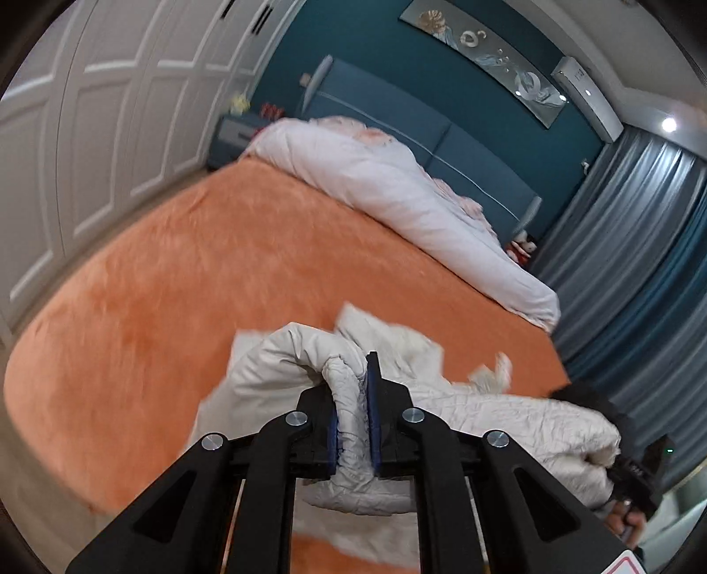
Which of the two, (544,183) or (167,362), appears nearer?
(167,362)

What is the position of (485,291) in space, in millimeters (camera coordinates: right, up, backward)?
(568, 26, -1081)

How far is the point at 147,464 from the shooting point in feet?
0.644

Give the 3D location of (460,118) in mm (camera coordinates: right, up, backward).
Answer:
(744, 1247, -1496)

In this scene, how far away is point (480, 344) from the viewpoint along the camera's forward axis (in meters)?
0.778

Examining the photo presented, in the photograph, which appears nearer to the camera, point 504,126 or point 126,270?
point 126,270

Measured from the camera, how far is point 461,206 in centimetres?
148.2

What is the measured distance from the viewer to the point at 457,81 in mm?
1344

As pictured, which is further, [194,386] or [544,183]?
[544,183]

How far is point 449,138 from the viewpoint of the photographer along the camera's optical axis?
61.04 inches

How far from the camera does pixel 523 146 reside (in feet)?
5.121

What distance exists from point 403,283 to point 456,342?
0.231 m

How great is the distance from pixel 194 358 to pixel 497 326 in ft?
3.267

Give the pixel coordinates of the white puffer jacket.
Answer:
(507, 424)

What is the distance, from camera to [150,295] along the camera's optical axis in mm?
346

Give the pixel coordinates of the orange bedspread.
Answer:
[185,282]

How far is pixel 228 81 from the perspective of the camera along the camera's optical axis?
3.811 ft

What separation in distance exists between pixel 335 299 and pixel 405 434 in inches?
20.55

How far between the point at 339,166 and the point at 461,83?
134.3cm
